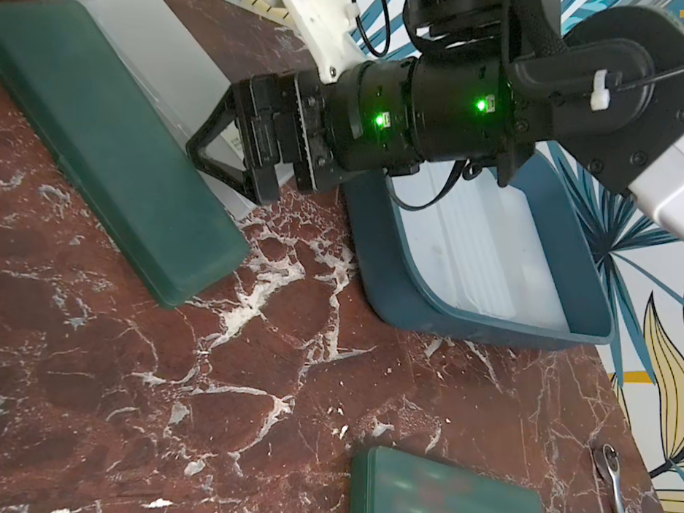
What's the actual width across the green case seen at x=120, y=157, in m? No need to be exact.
roughly 0.07 meters
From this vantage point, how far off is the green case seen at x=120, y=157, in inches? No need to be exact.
roughly 12 inches
